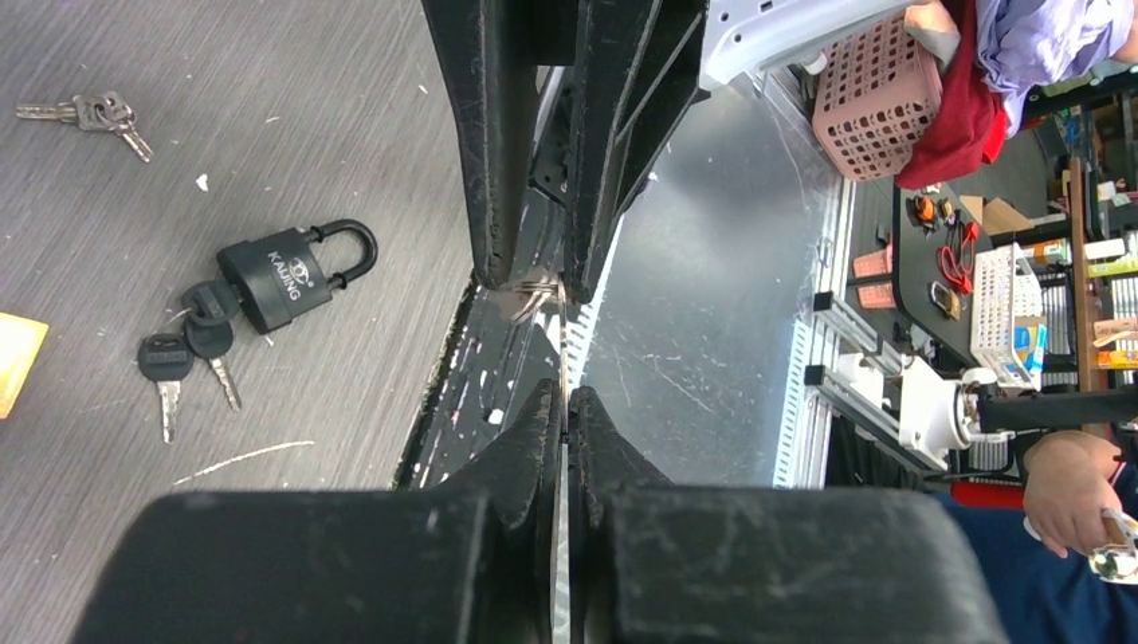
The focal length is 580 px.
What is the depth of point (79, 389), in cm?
31.2
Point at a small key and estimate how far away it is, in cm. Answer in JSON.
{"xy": [164, 352], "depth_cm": 33.2}
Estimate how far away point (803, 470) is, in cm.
76.6
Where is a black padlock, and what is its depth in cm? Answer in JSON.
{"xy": [270, 269], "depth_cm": 35.5}
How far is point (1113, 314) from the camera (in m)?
2.515
